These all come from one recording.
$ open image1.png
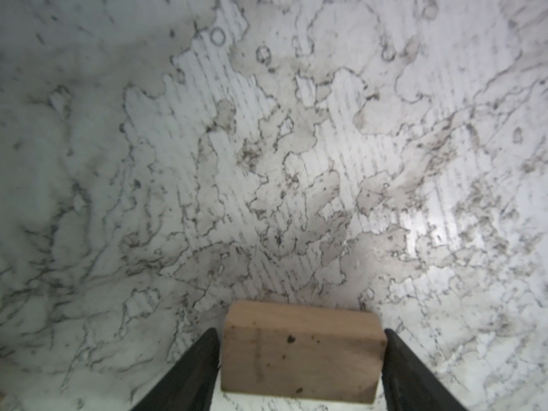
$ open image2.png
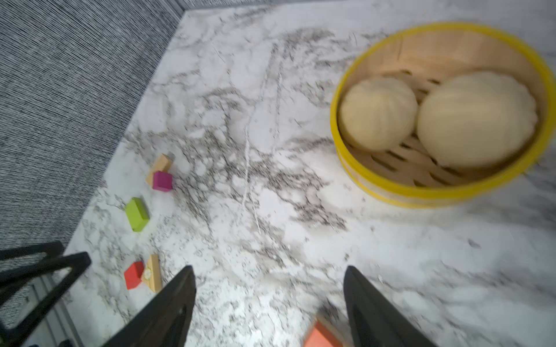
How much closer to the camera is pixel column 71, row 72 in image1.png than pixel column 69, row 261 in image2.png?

98 millimeters.

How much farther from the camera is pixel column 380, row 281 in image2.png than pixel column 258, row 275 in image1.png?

112 millimeters.

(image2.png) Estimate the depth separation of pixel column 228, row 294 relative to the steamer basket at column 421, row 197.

110 millimeters.

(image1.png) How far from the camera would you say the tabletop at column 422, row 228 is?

84 millimeters.

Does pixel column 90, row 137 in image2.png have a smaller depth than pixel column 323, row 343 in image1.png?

Nope.

